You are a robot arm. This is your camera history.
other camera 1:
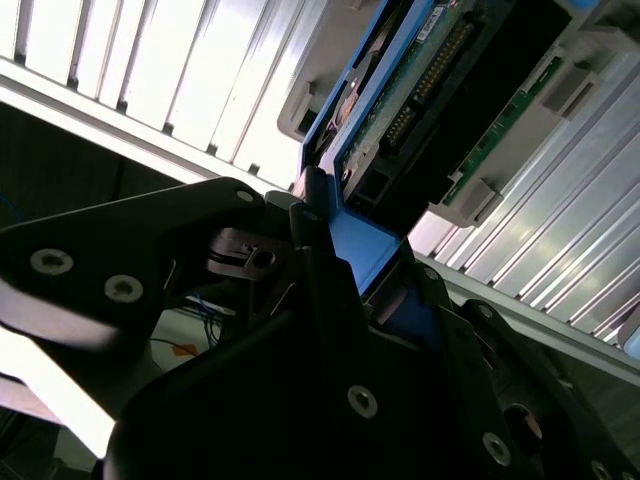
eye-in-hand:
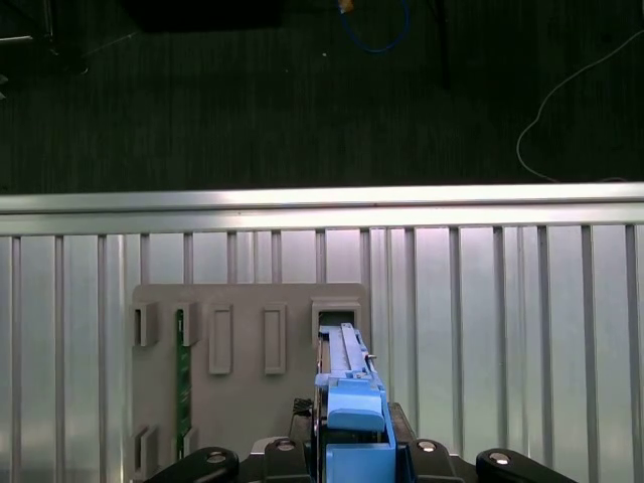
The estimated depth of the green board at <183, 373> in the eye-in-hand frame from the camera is 333 mm.
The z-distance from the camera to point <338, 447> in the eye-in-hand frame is 114 mm.
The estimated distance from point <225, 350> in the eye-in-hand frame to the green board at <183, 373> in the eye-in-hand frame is 38 mm.
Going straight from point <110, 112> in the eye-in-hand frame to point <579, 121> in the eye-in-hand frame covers 1403 mm.
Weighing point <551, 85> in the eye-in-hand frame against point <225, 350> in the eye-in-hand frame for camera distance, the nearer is point <225, 350> in the eye-in-hand frame.
